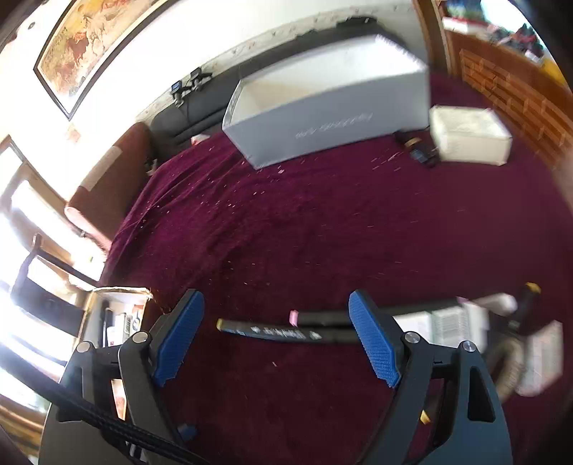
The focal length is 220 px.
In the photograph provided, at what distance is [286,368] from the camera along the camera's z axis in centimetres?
16.1

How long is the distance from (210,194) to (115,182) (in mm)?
1270

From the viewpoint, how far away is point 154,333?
74mm

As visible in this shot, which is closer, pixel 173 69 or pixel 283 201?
pixel 283 201

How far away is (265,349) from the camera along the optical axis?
17.8 centimetres

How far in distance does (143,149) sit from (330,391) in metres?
1.807

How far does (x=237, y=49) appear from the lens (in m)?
1.053

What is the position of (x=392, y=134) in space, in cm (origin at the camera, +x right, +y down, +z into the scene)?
(16.4, -14.1, 25.4)

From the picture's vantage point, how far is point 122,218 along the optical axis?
3.971ft

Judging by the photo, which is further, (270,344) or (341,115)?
(341,115)

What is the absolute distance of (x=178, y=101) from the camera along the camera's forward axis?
1.187 meters

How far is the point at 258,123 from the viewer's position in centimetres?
26.1

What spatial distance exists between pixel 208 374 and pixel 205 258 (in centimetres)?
14.8

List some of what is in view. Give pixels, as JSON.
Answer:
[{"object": "white box", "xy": [469, 136]}]

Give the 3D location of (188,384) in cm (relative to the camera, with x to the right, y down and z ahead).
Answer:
(-9.2, 16.0, 18.2)

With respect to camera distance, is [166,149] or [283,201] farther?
[166,149]

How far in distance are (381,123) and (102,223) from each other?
4.804 ft

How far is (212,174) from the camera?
40.0 cm
